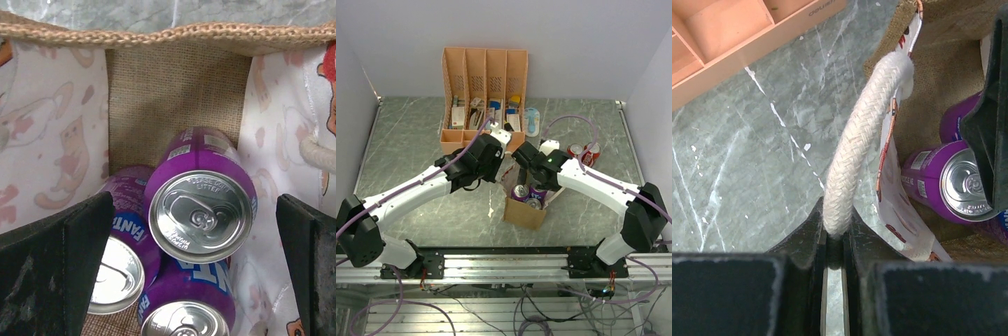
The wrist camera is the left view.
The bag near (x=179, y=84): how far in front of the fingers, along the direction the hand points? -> 11.7 cm
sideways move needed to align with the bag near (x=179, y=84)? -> left by 1.9 cm
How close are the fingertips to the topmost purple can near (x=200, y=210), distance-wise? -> 1.0 cm
